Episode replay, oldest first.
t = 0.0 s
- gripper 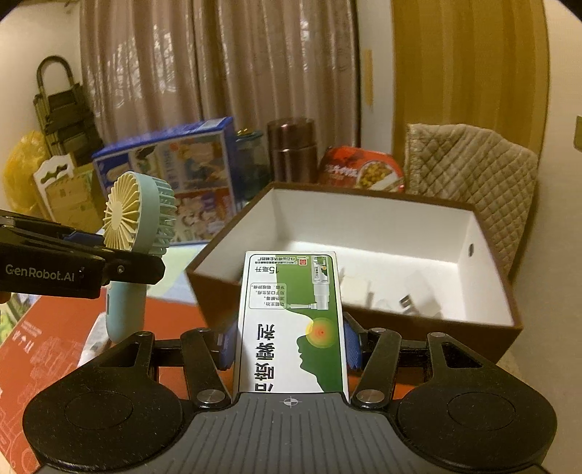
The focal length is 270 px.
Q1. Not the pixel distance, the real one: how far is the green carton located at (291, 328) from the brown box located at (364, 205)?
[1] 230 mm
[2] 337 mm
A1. 2

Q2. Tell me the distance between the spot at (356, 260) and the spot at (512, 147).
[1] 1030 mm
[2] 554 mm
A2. 2

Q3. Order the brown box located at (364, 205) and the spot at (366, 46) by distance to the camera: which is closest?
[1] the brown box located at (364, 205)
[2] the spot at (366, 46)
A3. 1

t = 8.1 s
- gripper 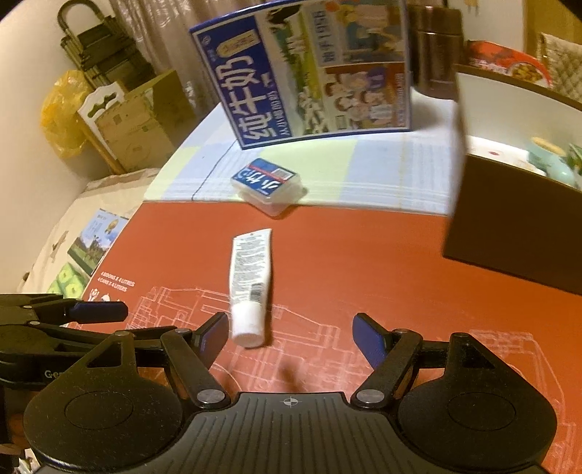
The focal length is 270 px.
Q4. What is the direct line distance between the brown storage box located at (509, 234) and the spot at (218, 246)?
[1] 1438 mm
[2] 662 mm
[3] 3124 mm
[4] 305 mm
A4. 4

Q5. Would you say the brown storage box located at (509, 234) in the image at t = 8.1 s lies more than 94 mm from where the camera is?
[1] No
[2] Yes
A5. 2

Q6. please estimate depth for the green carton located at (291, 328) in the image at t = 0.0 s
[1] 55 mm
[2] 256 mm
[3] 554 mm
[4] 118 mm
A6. 4

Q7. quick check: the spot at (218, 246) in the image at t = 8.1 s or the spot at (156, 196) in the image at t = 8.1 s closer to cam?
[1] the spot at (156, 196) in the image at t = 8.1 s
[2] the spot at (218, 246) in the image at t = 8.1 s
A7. 2

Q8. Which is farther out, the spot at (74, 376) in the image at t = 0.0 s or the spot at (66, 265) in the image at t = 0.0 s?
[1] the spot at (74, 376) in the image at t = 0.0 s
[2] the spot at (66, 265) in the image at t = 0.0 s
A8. 2

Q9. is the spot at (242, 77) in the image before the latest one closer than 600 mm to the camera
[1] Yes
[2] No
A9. 2

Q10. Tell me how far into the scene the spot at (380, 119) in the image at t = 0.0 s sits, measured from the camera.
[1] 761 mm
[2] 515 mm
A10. 1

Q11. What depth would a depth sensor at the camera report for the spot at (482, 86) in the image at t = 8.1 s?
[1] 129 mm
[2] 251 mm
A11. 2

